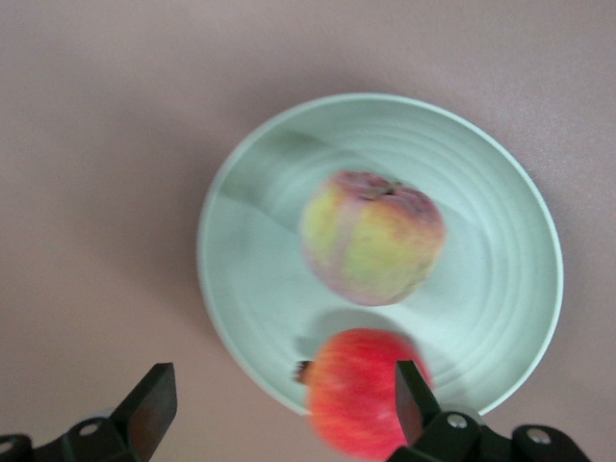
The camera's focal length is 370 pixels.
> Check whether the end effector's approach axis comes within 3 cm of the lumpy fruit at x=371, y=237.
no
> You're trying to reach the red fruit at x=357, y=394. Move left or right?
Right for the red fruit at x=357, y=394.
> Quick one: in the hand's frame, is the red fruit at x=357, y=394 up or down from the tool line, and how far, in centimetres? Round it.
Move the gripper 3 cm down.
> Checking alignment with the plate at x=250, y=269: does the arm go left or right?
My answer: left.
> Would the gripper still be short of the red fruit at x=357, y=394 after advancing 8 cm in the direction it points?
no
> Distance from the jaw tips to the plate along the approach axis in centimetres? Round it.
Roughly 11 cm ahead of the tips.
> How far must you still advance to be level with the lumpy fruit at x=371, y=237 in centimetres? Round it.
About 2 cm, forward only.
